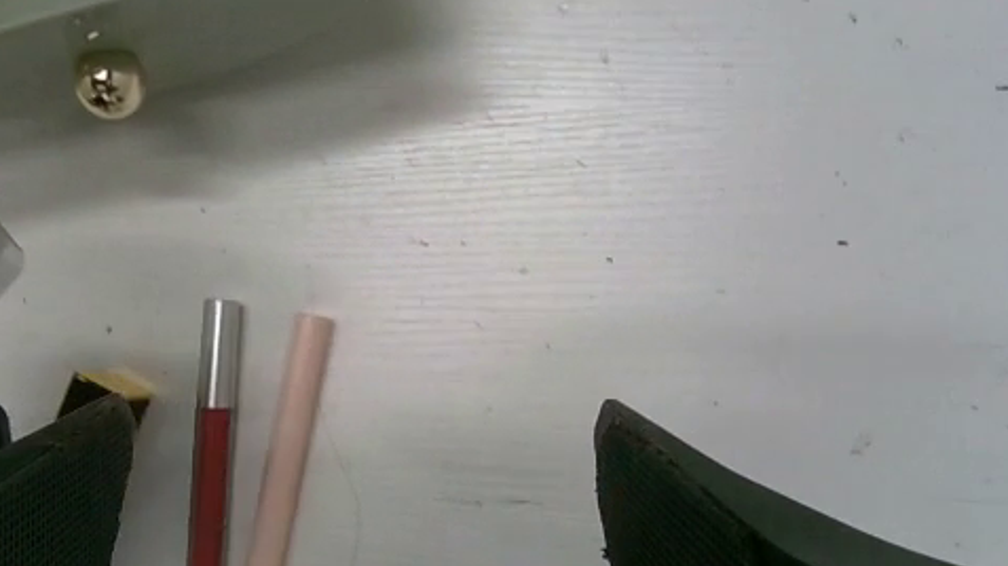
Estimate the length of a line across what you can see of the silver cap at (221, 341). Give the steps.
Physical span ≈ 4.0 cm
Edges: (216, 409), (224, 301)
Span in pixels = √((224 − 216)² + (409 − 301)²) = 108 px
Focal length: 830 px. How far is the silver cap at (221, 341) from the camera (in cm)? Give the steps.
Depth = focal length × physical span / span in pixels = 830 × 4.0 / 108 = 30.7 cm
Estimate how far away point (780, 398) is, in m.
0.274
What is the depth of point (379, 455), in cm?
29.9
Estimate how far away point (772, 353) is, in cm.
27.6
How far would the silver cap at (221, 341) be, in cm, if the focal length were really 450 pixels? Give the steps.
Depth = focal length × physical span / span in pixels = 450 × 4.0 / 108 = 16.7 cm
